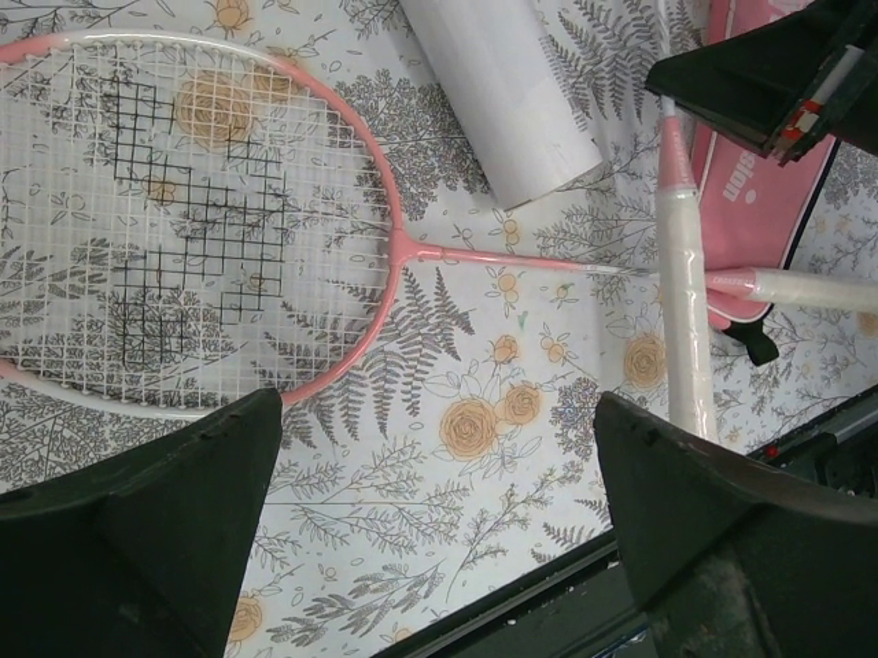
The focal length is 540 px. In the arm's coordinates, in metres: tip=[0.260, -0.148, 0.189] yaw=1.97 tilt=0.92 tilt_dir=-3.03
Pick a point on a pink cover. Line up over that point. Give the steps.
Pink cover: at (755, 199)
Going straight down, the gripper lands at: (334, 365)
Error right in the picture ~ 0.317 m
Error up in the picture ~ 0.126 m
Picture right, in the arm's axes = (cos(yaw), sin(yaw)) = (cos(1.97), sin(1.97)) = (-0.389, 0.921)
Picture up, in the arm's axes = (-sin(yaw), cos(yaw)) = (-0.921, -0.389)
Move = error right * picture right + error up * picture up = 0.317 * (-0.389, 0.921) + 0.126 * (-0.921, -0.389) = (-0.239, 0.243) m
New position = tip + move = (0.260, -0.148) + (-0.239, 0.243) = (0.021, 0.095) m
Length of the move = sqrt((-0.239)**2 + 0.243**2) = 0.341 m
Lined up before moving (within 0.02 m)? 0.341 >= 0.02, so no
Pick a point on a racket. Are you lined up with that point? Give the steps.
Racket: at (206, 250)
Going straight down, the gripper lands at: (334, 365)
Error right in the picture ~ -0.069 m
Error up in the picture ~ 0.063 m
Picture right, in the arm's axes = (cos(yaw), sin(yaw)) = (cos(1.97), sin(1.97)) = (-0.389, 0.921)
Picture up, in the arm's axes = (-sin(yaw), cos(yaw)) = (-0.921, -0.389)
Move = error right * picture right + error up * picture up = -0.069 * (-0.389, 0.921) + 0.063 * (-0.921, -0.389) = (-0.031, -0.088) m
New position = tip + move = (0.260, -0.148) + (-0.031, -0.088) = (0.229, -0.236) m
Length of the move = sqrt((-0.031)**2 + (-0.088)**2) = 0.093 m
Lined up (within 0.02 m)? 0.093 >= 0.02, so no
